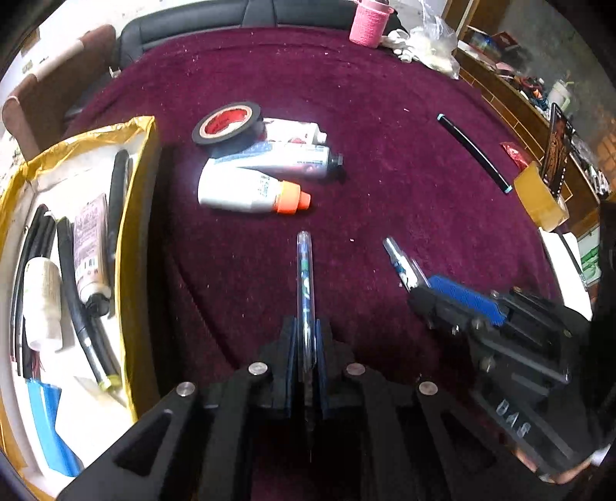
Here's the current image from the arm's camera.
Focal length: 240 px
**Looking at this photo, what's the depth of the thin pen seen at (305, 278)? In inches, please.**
5.3 in

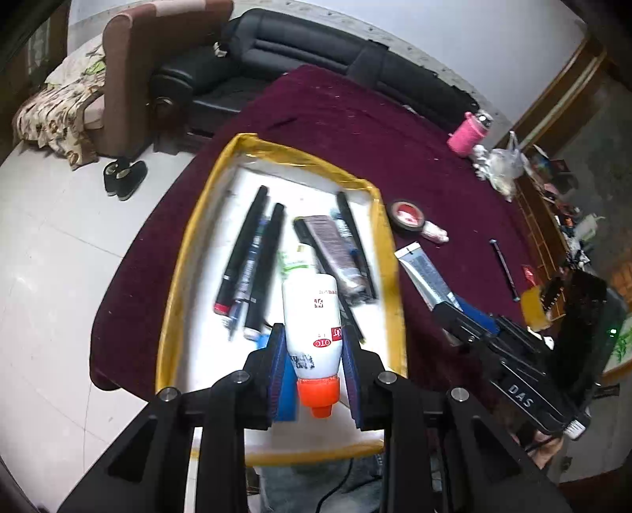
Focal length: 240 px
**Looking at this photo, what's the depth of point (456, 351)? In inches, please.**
10.4 in

